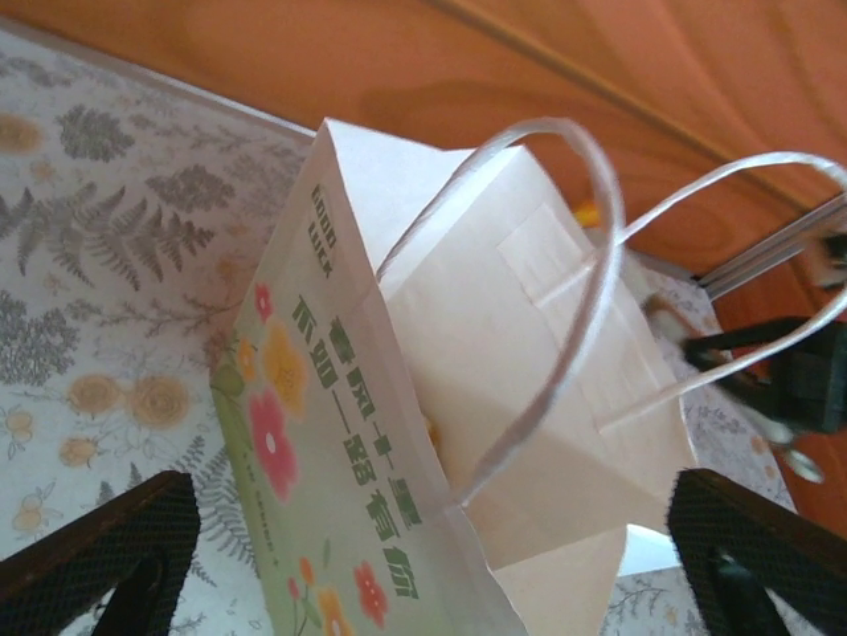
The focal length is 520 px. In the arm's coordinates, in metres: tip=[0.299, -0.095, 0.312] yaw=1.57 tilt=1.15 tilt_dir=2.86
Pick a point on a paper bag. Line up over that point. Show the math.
Paper bag: pixel (365, 546)
Spot straight below the gripper: (169, 616)
Gap right in the picture ≈ 0.044 m
Gap up in the picture ≈ 0.016 m
Picture right, in the arm's axes = (cos(yaw), sin(yaw)) = (cos(1.57), sin(1.57)) = (0.001, 1.000)
Picture up, in the arm's axes = (-sin(yaw), cos(yaw)) = (-1.000, 0.001)
Move = gap right × picture right + gap up × picture up = 0.044 × (0.001, 1.000) + 0.016 × (-1.000, 0.001) = (-0.016, 0.044) m
New position = tip + move = (0.299, -0.095) + (-0.016, 0.044) = (0.283, -0.051) m
Distance to move = √((-0.016)² + 0.044²) = 0.047 m
Already lined up (within 0.02 m)? 0.047 ≥ 0.02, so no
